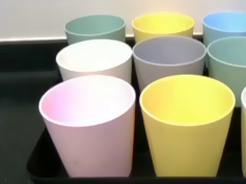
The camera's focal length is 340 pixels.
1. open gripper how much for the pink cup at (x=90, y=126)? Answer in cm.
6.6
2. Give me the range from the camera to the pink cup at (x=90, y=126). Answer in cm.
23.8
